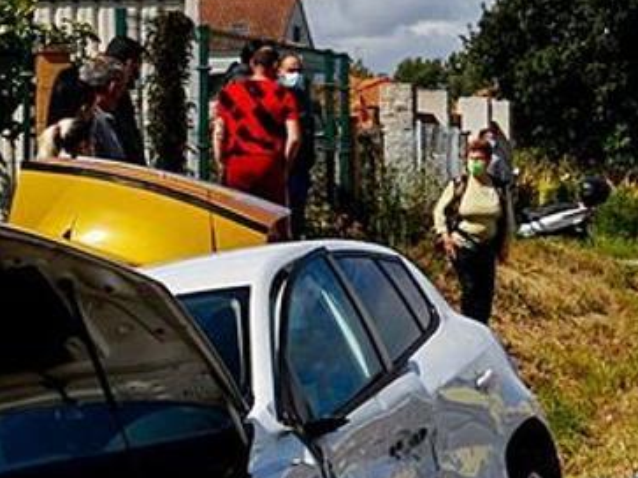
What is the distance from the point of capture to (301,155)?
17.4 m

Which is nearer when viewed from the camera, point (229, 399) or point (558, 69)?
point (229, 399)

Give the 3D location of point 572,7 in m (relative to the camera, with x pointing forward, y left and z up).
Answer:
(59.15, -5.42, 4.95)

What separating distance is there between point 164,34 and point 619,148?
38216mm

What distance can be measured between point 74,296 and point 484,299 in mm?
12592

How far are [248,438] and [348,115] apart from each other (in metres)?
16.8

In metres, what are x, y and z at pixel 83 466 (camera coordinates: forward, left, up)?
(7.64, 0.65, -0.63)

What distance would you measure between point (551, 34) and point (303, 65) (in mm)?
38809

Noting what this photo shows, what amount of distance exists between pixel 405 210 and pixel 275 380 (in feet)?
55.4

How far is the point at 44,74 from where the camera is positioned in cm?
1657

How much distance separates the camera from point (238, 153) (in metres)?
16.7

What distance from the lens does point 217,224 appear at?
1188 centimetres

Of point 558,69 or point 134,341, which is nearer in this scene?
point 134,341

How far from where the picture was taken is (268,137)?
16692 mm

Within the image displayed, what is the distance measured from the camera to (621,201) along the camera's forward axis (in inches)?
1645

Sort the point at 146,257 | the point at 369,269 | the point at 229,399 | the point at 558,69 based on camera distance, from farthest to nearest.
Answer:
the point at 558,69
the point at 146,257
the point at 369,269
the point at 229,399

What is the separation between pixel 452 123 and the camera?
130 feet

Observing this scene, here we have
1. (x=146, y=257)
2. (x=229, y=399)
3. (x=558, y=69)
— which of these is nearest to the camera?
(x=229, y=399)

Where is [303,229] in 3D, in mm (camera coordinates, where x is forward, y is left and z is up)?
(18780, 106, 65)

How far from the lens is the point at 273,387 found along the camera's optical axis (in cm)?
783

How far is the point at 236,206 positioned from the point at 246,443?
4.72m

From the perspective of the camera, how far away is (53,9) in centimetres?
3404

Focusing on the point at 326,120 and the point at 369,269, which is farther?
the point at 326,120
